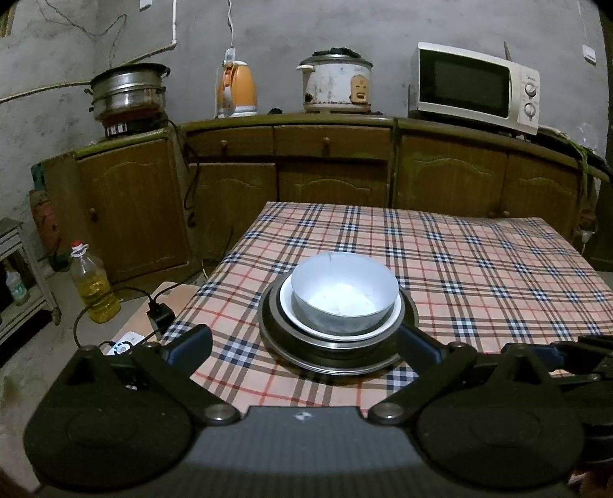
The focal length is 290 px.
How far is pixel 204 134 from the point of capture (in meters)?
0.912

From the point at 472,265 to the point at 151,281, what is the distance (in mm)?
1168

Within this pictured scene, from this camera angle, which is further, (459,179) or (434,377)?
(459,179)

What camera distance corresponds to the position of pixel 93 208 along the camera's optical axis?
0.851 meters

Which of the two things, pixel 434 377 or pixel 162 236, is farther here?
pixel 162 236

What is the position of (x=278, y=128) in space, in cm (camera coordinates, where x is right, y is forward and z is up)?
(-8.7, 83.5, 42.2)

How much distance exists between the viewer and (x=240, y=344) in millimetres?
342

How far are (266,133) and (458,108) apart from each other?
0.637 metres

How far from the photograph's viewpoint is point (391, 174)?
841 millimetres

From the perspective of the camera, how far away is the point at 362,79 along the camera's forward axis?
0.857 meters

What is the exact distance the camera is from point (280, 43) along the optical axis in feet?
3.534

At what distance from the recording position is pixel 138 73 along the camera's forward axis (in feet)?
2.468

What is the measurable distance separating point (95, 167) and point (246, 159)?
0.581 meters

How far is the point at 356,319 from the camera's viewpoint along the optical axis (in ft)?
0.943

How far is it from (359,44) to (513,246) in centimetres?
107.9

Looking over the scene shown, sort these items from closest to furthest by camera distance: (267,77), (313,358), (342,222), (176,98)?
(313,358)
(342,222)
(267,77)
(176,98)

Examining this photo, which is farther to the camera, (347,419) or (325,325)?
(325,325)

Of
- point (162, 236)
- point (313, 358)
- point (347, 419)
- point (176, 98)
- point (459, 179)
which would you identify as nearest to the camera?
point (347, 419)

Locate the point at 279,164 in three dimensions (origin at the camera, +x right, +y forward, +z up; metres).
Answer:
(-0.089, 0.911, 0.322)

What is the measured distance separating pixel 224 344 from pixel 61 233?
131.2 centimetres

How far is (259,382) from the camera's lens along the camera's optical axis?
0.298 m

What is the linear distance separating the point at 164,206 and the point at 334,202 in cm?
65.1

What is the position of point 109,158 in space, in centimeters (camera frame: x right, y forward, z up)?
(-71.1, 81.1, 37.6)
